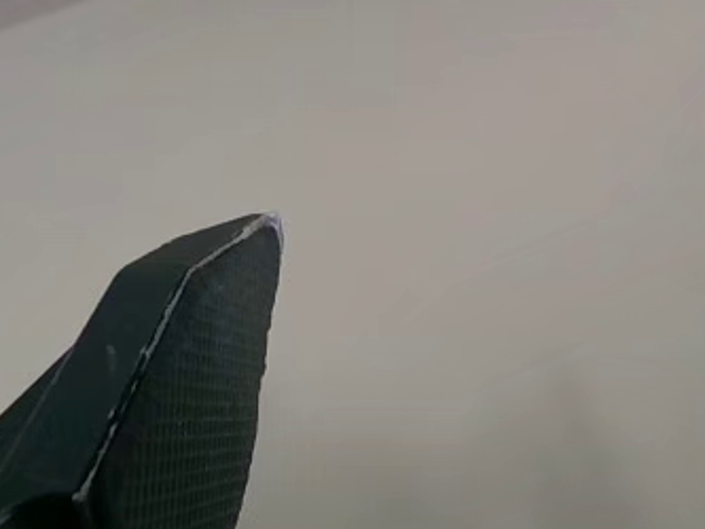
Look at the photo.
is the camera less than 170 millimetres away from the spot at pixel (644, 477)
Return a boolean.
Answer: true
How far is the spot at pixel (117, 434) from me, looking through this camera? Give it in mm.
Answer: 65
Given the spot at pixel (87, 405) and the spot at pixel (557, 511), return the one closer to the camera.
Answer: spot at pixel (87, 405)
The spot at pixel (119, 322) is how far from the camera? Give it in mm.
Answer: 73
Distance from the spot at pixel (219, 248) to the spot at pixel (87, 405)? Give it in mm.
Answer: 24
